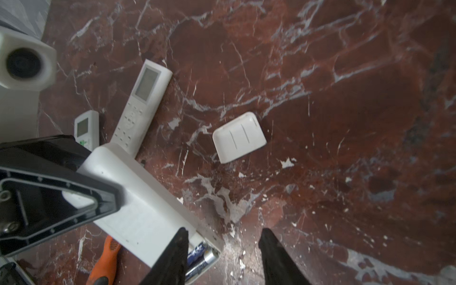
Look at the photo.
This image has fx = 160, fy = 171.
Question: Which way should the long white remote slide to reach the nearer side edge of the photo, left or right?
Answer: left

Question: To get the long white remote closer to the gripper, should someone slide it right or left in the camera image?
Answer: right

